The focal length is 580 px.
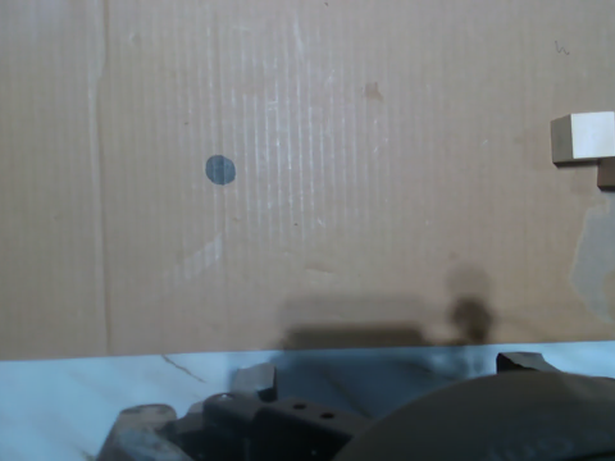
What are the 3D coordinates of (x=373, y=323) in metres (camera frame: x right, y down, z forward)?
(0.048, 0.068, 0.423)

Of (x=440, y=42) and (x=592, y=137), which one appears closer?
(x=592, y=137)

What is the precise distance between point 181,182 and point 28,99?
124 millimetres

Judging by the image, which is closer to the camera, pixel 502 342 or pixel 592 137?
pixel 592 137

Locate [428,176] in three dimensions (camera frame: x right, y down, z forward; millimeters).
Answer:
(87, -39, 424)

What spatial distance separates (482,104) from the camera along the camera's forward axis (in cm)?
42.5

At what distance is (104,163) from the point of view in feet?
1.357

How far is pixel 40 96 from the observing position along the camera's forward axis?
0.410 meters

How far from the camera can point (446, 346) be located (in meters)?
0.426

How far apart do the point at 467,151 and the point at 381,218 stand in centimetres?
7.8

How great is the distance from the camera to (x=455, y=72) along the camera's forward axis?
42.3 centimetres

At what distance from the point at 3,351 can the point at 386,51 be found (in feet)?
1.151

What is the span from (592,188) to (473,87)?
112 millimetres

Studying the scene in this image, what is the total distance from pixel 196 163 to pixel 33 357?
0.184m

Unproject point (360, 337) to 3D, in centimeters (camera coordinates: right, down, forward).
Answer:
(3.9, 7.8, 42.3)

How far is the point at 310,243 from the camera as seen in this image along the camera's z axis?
421mm

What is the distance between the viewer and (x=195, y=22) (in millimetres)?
415

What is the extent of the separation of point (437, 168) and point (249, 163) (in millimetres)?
136

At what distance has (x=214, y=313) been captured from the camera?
419 mm

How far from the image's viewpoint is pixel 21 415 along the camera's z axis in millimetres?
413
